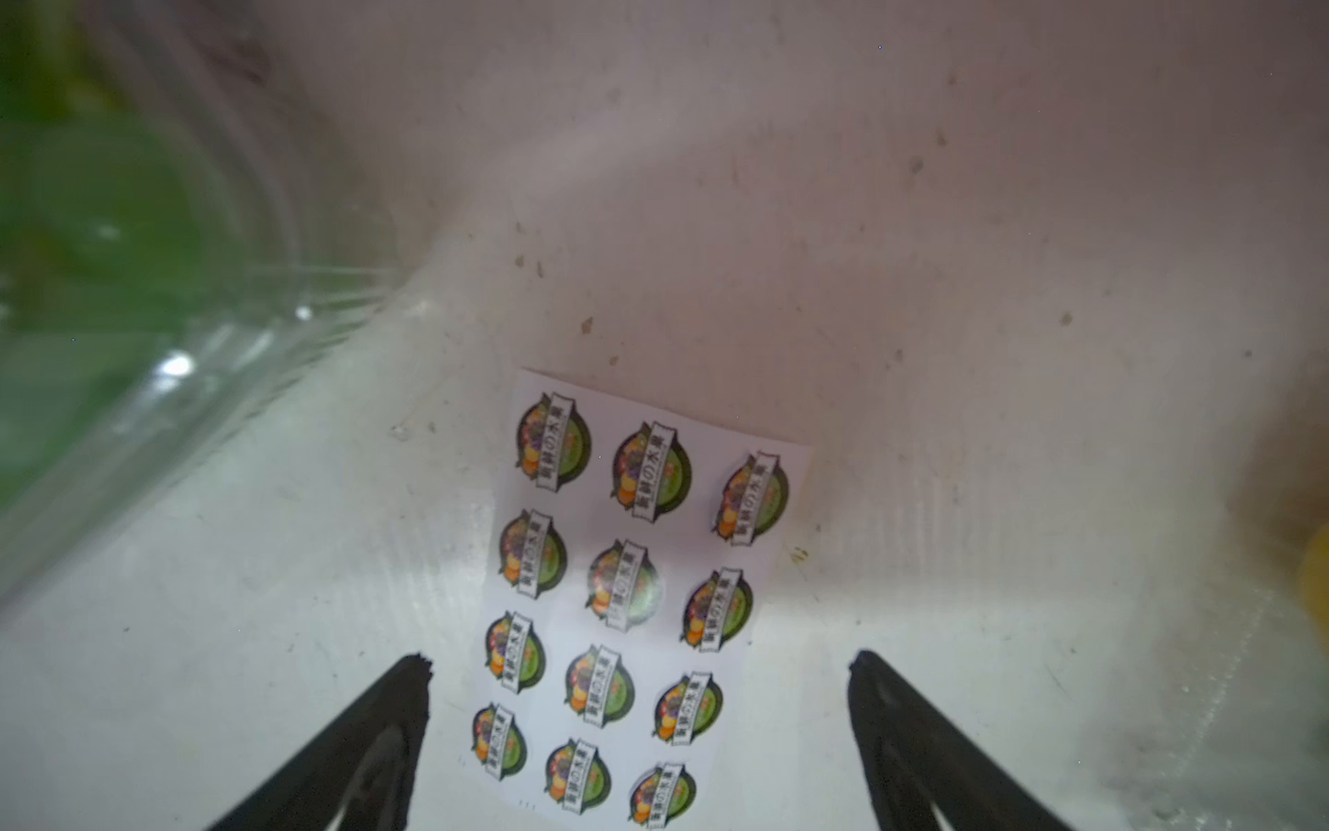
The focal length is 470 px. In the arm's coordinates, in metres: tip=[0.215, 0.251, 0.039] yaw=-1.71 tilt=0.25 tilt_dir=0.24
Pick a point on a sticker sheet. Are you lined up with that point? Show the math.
Sticker sheet: pixel (632, 568)
Going straight down, the gripper lands at: (656, 586)
Gap right in the picture ≈ -0.007 m
Gap up in the picture ≈ 0.004 m
Picture right, in the arm's axes = (cos(yaw), sin(yaw)) = (cos(-1.71), sin(-1.71)) = (-0.139, -0.990)
Picture up, in the arm's axes = (-sin(yaw), cos(yaw)) = (0.990, -0.139)
Move = gap right × picture right + gap up × picture up = -0.007 × (-0.139, -0.990) + 0.004 × (0.990, -0.139) = (0.005, 0.006) m
New position = tip + move = (0.215, 0.251) + (0.005, 0.006) = (0.220, 0.257) m
Length of the move = √(0.005² + 0.006²) = 0.008 m
Lined up (within 0.02 m)? 0.008 < 0.02, so yes
